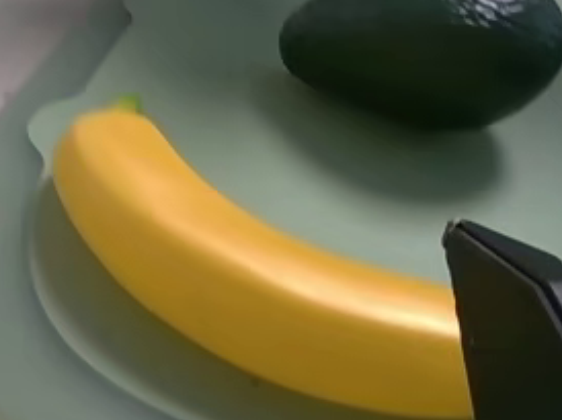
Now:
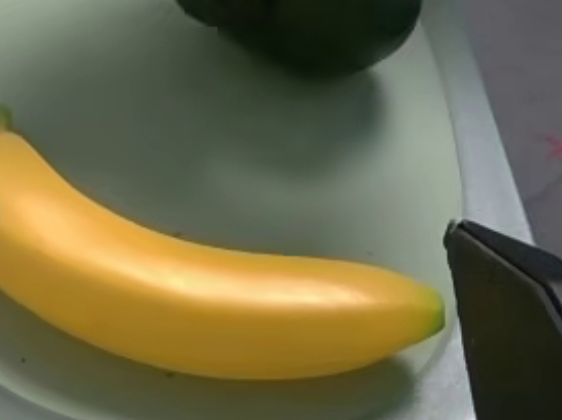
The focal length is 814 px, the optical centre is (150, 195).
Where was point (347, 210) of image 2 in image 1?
hidden
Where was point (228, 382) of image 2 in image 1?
[319, 404]
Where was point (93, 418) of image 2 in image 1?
[164, 407]
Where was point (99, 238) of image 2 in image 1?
[211, 220]
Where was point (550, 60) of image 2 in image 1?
out of view
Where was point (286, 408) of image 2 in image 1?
out of view
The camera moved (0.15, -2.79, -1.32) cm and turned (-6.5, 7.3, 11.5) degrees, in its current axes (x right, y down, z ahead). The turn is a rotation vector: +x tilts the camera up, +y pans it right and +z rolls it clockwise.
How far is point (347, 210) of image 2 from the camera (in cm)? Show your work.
Match in image 1: hidden, so can't triangulate
Depth by eye ≈ 25.3 cm
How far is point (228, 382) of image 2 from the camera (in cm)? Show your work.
Match in image 1: (319, 404)
Lens distortion: small
With the camera's turn undone = (319, 404) rotated by (6.5, -7.3, -11.5) degrees = (239, 279)
Disparity in y = 279 - 382 = -103 px
Pixels from centre = 279 - 195 = 84 px
Depth = (focal length · move down - pixels from centre · move ahead) / disparity = (814 · (-2.79) - 84 · (-1.32)) / (-103) = (-2271.06 - (-110.88)) / (-103) = -2160.18 / (-103) = 21.0 cm
